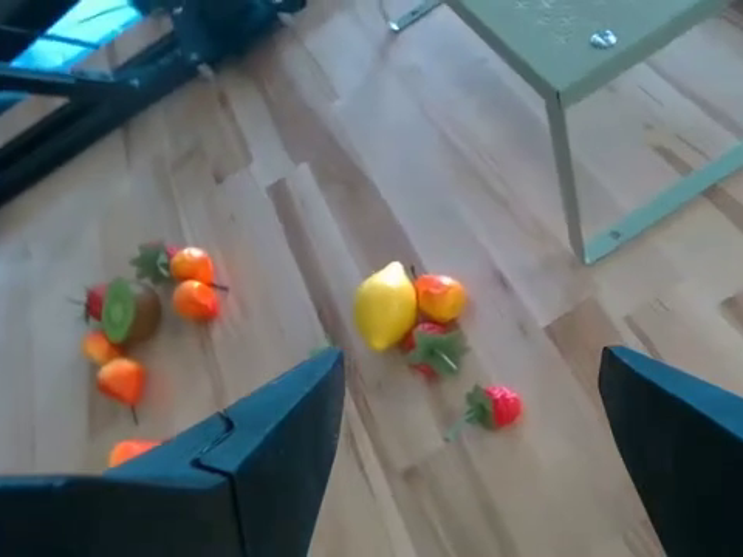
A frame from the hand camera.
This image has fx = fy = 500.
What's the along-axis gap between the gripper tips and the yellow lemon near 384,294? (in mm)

202 mm

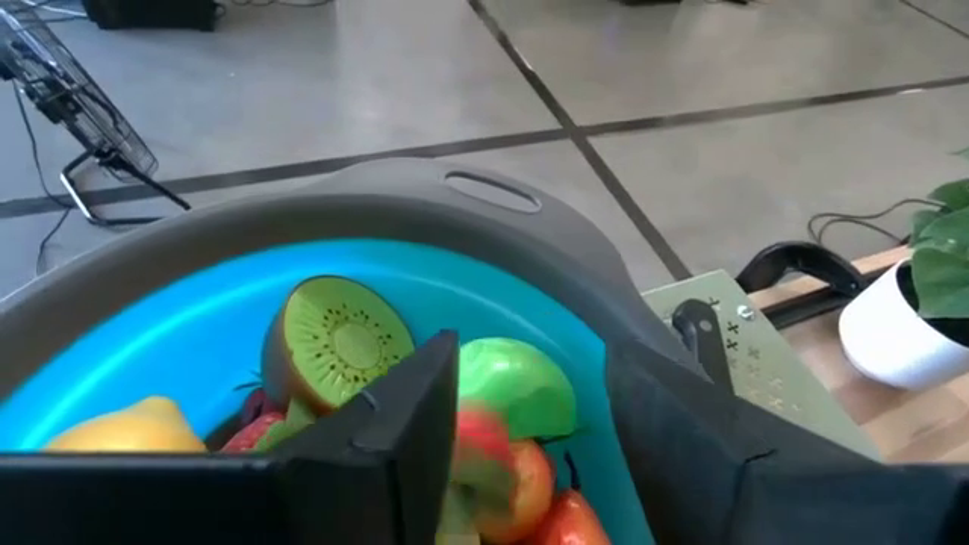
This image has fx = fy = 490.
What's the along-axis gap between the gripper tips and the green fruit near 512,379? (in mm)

21 mm

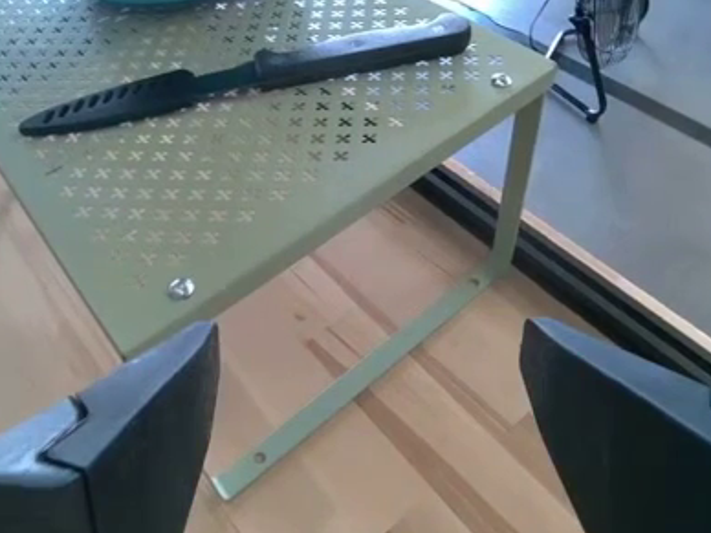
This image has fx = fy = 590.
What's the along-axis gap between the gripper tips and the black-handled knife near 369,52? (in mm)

198 mm

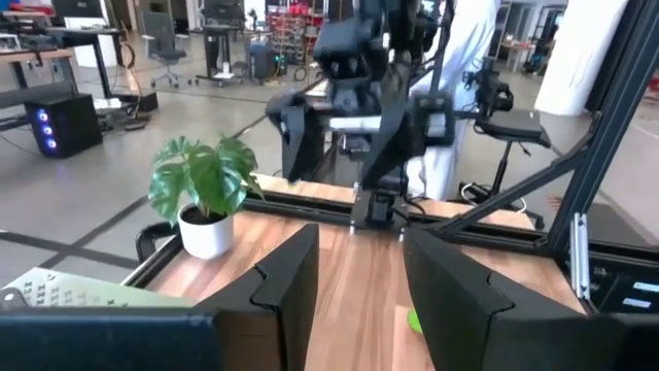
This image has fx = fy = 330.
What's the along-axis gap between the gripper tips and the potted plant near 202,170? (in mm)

379 mm

